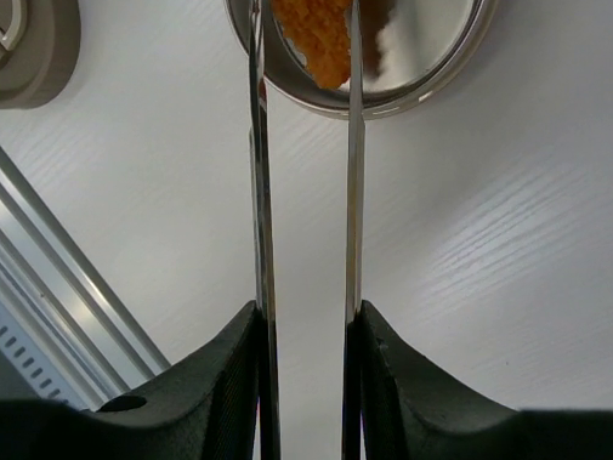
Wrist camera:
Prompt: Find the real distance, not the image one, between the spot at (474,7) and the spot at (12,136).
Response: 30.7 cm.

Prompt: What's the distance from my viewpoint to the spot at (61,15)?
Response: 28.1 cm.

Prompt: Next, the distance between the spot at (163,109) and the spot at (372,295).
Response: 16.8 cm.

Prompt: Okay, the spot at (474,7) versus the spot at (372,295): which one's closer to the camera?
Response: The spot at (474,7).

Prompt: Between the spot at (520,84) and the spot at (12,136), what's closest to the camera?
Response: The spot at (520,84).

